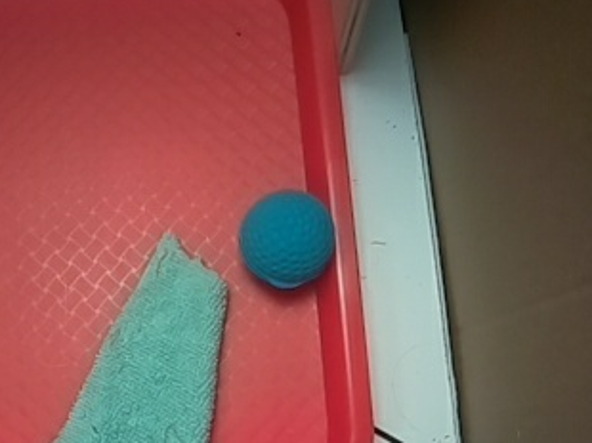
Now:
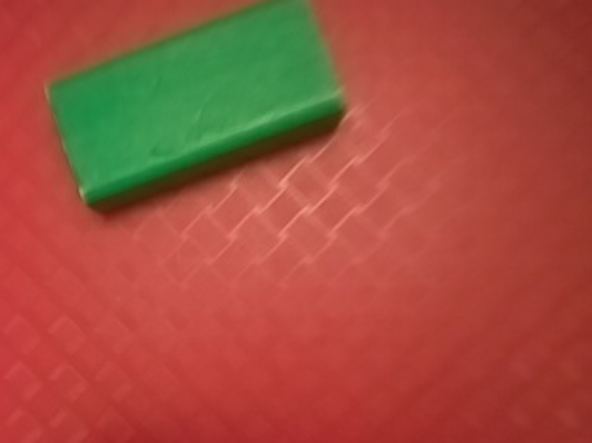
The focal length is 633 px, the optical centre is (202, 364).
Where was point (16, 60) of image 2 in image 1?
out of view
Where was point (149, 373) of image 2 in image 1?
out of view
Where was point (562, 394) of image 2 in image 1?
[16, 373]
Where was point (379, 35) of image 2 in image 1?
out of view
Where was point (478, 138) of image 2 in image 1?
out of view
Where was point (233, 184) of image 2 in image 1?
out of view
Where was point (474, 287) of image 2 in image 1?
out of view
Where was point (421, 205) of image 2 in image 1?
out of view
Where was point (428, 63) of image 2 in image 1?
out of view
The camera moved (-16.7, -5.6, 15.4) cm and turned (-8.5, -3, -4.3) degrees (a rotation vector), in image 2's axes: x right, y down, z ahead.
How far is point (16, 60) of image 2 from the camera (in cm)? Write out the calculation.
Match in image 1: out of view, so can't triangulate
Depth ≈ 16.7 cm
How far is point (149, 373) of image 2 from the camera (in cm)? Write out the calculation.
Match in image 1: out of view, so can't triangulate
Depth ≈ 16.9 cm
